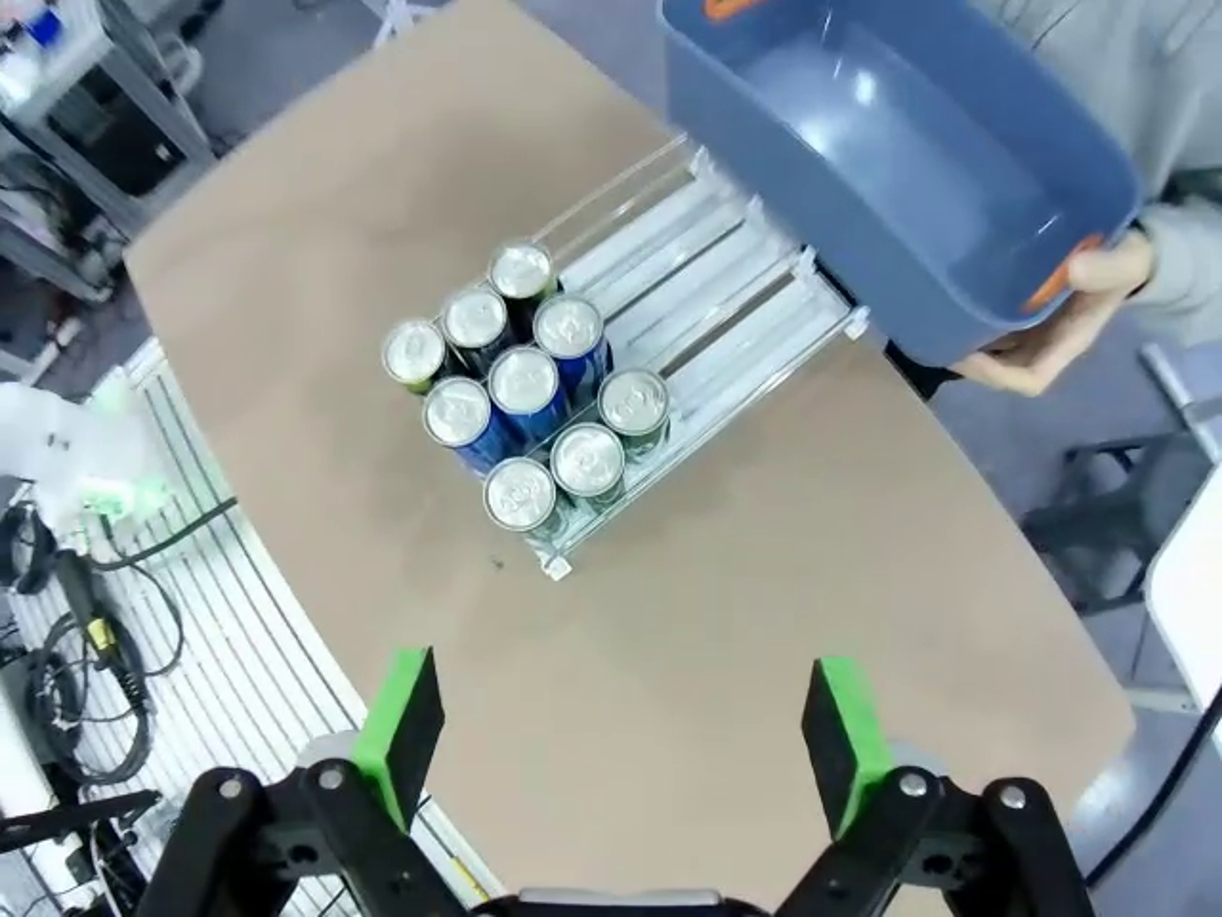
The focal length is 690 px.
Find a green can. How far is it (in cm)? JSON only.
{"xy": [587, 453], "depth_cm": 48.1}
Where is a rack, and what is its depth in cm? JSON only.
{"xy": [715, 300], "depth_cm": 63.7}
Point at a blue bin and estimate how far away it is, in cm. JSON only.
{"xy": [898, 128], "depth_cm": 41.3}
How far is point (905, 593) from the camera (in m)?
0.59
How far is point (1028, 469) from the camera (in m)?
1.50
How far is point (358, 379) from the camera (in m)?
0.65
